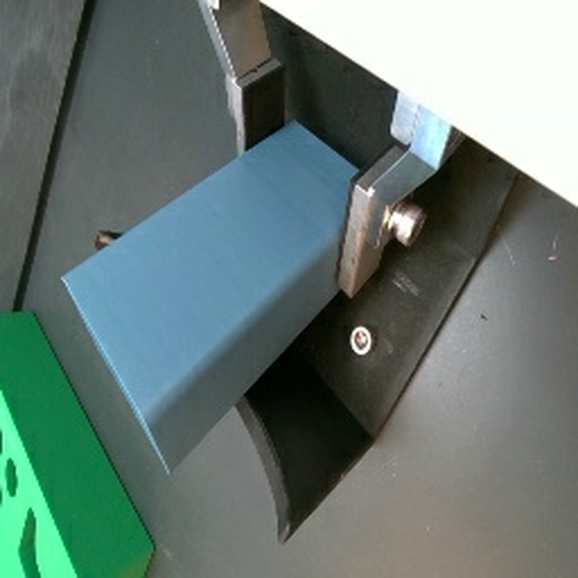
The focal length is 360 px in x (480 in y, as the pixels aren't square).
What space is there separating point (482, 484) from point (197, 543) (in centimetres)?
17.1

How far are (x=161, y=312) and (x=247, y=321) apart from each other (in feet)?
0.090

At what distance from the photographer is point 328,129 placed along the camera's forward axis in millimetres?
161

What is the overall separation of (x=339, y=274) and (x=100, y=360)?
22.8 centimetres

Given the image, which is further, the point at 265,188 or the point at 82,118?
the point at 82,118

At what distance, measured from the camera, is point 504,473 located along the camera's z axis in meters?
0.134

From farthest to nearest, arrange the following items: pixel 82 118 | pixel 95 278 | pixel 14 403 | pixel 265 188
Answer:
1. pixel 82 118
2. pixel 14 403
3. pixel 265 188
4. pixel 95 278

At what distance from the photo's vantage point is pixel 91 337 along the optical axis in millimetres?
293

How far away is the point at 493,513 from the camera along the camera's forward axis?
0.446ft

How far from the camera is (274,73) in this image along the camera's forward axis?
0.490 feet

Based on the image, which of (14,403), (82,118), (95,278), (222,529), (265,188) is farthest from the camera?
(82,118)

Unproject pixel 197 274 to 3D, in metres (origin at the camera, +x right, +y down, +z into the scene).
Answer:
(-0.029, -0.004, 0.122)

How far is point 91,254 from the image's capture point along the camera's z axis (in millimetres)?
292

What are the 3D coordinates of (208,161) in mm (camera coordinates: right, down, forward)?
(-46, -61, 219)

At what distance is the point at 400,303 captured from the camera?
0.488ft

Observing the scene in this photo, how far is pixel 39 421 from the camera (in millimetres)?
272

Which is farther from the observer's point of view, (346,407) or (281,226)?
(346,407)

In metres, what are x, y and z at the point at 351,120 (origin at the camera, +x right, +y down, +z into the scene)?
(0.030, -0.055, 0.151)

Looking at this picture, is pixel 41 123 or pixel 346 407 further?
pixel 41 123

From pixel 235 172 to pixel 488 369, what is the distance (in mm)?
117

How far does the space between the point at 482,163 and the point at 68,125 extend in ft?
1.085

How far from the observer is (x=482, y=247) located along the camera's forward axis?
13.1 cm

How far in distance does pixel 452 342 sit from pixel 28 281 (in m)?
0.393
